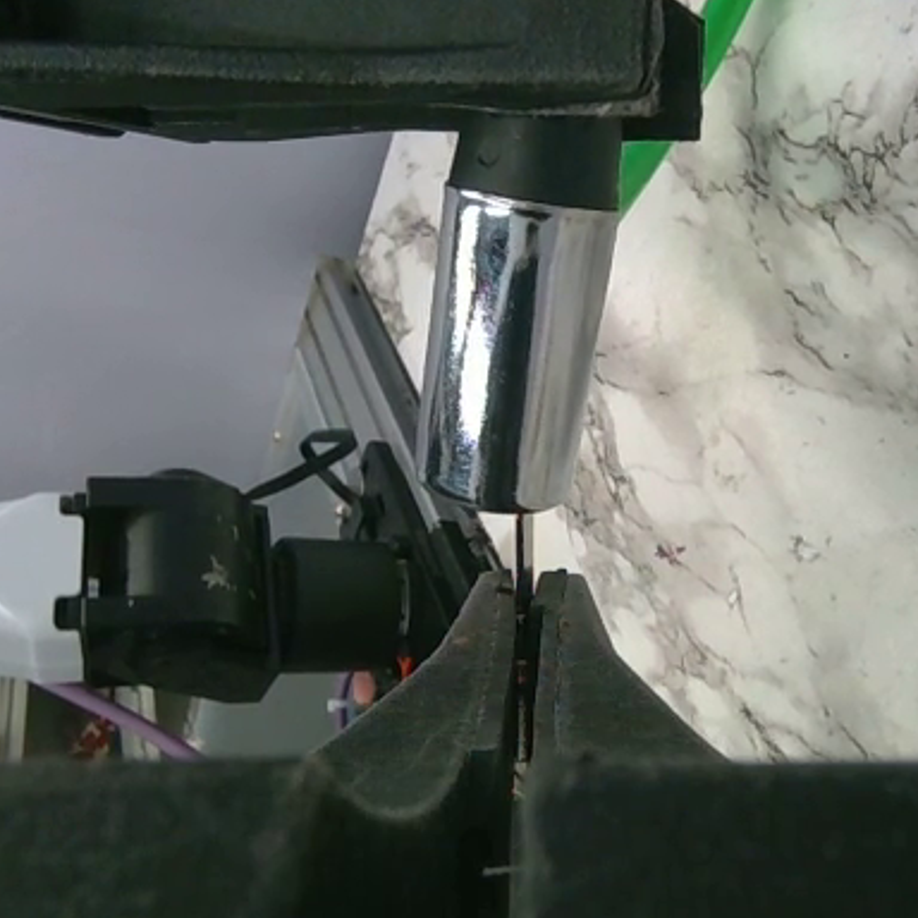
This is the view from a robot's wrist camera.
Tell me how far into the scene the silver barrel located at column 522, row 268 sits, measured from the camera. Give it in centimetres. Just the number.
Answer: 10.8
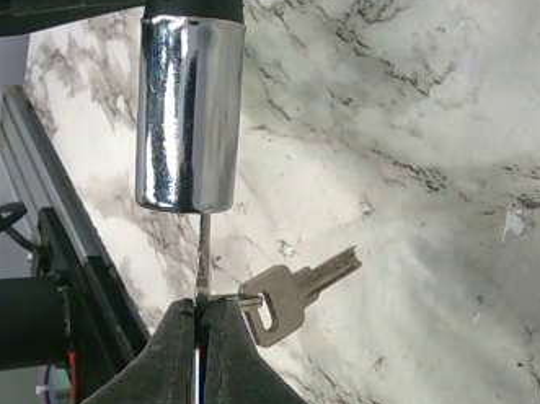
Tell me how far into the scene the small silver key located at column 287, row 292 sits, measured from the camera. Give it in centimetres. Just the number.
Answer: 15.5
